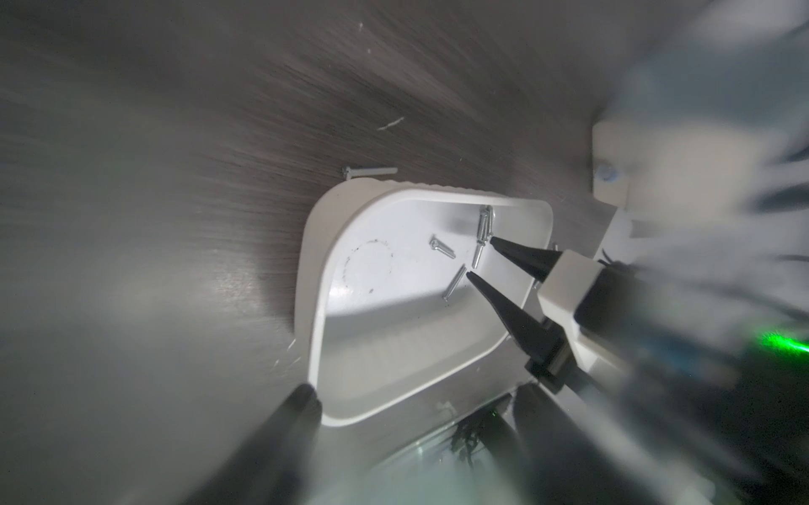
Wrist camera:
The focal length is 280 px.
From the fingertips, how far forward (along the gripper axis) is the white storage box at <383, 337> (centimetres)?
Roughly 14.2 centimetres
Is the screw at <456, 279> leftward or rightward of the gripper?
Right
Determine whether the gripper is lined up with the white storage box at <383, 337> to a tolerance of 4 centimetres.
No
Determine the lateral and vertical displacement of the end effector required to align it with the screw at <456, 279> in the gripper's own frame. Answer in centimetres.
5.5 centimetres to the right, 8.7 centimetres down
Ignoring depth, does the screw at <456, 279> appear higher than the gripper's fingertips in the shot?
Yes
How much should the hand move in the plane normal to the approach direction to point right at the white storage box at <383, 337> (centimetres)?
2.3 centimetres to the left, 10.7 centimetres down
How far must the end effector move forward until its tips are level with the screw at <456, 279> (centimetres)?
Roughly 20.7 centimetres
